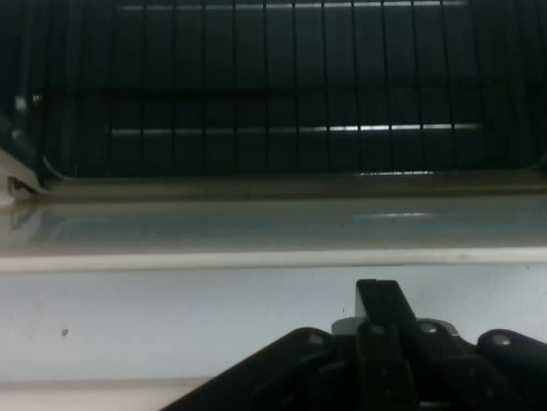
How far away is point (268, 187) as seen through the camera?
415 millimetres

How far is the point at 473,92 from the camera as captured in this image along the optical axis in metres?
0.451

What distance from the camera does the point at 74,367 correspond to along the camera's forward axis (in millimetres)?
427

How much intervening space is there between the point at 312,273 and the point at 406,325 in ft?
0.988

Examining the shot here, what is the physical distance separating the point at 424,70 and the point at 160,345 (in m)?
0.299

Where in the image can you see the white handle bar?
(171, 262)

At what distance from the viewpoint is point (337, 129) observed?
45.6cm

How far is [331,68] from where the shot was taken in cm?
46.4

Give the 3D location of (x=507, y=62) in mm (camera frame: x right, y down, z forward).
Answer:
(184, -113, 450)

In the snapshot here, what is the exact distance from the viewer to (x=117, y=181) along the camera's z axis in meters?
0.423

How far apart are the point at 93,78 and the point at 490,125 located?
0.313 m

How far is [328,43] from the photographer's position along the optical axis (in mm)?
468

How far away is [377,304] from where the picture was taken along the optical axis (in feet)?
0.502

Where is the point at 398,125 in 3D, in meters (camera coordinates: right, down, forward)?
(0.100, -0.064, 0.454)

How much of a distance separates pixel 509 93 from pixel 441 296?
168 mm
